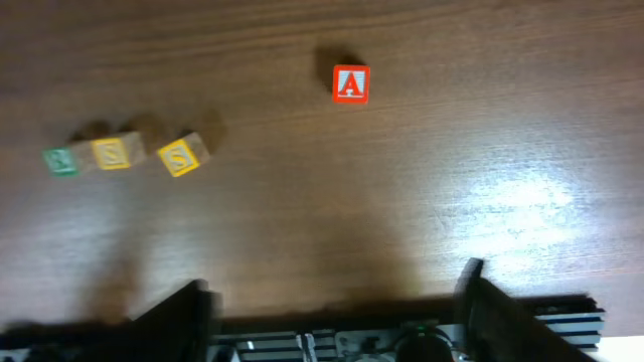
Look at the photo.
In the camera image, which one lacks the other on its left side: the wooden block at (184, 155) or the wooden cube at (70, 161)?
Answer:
The wooden cube
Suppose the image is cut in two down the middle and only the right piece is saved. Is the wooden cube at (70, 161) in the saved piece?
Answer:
No
